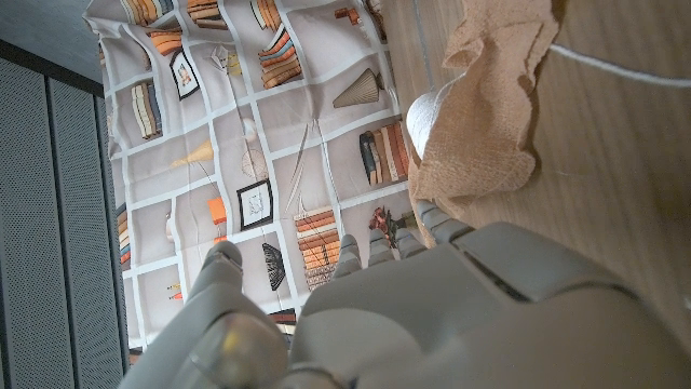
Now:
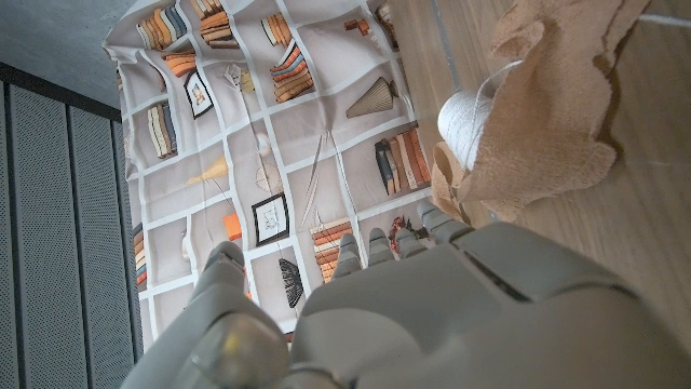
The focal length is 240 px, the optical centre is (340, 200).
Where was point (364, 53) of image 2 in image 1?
[353, 43]
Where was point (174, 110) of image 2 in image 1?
[159, 90]
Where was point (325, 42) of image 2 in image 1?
[315, 29]
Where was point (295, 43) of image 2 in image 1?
[284, 28]
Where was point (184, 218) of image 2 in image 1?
[168, 200]
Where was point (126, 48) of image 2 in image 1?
[109, 21]
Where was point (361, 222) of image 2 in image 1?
[343, 211]
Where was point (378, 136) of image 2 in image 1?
[363, 128]
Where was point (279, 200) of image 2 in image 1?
[263, 186]
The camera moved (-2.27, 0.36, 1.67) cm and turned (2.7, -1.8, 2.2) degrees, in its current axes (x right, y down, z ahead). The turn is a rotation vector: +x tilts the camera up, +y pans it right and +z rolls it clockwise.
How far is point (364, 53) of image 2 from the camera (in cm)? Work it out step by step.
Same point in image 1: (353, 43)
Lens distortion: small, but non-square pixels can throw off triangulation
Depth by eye ≈ 60.6 cm
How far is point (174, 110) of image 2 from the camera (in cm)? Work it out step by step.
Same point in image 1: (159, 90)
Lens distortion: small, but non-square pixels can throw off triangulation
Depth by eye ≈ 73.4 cm
